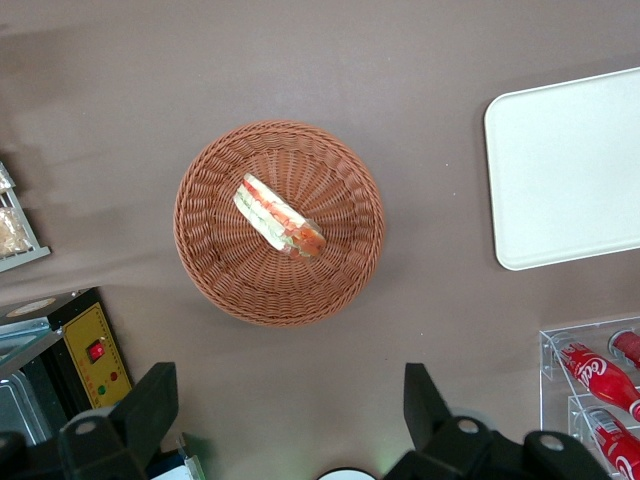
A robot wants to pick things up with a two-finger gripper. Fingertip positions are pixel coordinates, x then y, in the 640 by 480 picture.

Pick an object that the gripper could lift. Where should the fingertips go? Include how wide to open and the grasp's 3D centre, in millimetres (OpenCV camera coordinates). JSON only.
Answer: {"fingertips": [[262, 252], [299, 193]], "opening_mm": 90, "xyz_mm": [-53, -27, 488]}

